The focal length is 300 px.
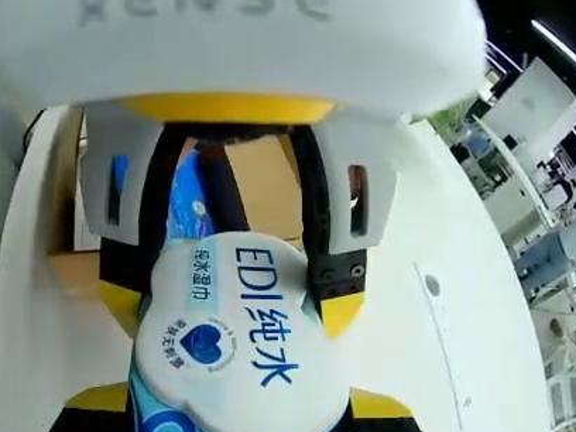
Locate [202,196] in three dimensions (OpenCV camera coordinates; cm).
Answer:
(-8.0, -1.9, 27.4)

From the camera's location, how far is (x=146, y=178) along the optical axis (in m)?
0.09

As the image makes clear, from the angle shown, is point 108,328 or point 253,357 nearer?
point 253,357

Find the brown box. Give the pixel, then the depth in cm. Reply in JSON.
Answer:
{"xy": [260, 174], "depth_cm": 35.7}

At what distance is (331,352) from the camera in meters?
0.10

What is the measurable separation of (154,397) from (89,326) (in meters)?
0.18

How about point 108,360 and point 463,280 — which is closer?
point 108,360

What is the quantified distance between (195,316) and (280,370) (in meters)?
0.04

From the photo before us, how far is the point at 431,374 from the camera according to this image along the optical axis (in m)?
0.35

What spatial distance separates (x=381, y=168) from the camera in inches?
3.72

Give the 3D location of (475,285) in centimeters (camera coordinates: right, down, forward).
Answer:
(41.4, 13.5, 54.5)

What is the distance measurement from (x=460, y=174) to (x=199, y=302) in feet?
3.48

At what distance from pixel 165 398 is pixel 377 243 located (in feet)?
0.29

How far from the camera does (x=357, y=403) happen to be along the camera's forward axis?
0.282ft

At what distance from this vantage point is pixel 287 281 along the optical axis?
0.12 meters

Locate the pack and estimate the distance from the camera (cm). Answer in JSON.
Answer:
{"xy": [232, 350], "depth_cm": 8.7}

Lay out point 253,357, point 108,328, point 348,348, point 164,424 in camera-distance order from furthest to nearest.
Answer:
point 348,348 > point 108,328 > point 253,357 > point 164,424

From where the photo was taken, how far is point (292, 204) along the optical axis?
370 mm

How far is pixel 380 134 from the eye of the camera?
3.48 inches
